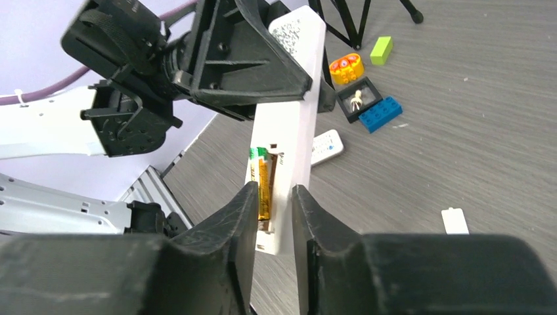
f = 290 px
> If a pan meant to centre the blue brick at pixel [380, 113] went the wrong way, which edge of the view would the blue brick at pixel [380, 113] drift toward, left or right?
Right
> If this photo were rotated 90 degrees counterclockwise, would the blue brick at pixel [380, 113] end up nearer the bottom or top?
Top
